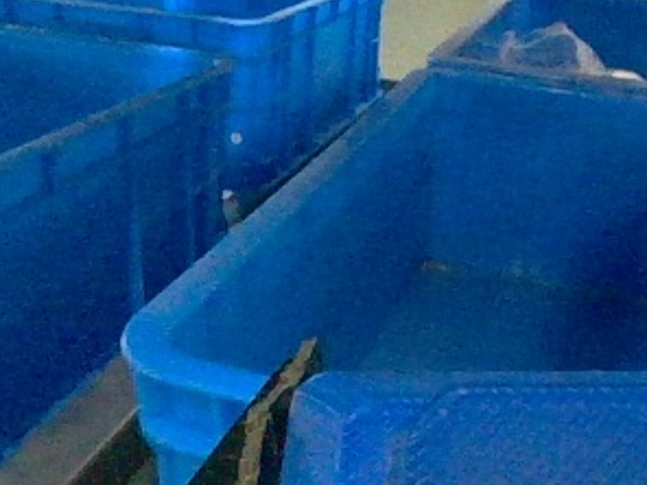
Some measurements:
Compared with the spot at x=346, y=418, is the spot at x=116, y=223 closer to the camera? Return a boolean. False
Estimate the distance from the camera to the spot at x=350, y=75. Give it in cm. 103.8
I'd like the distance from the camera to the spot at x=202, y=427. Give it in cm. 28.7
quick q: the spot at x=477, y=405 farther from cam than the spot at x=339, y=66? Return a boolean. False
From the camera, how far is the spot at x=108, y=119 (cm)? 51.7
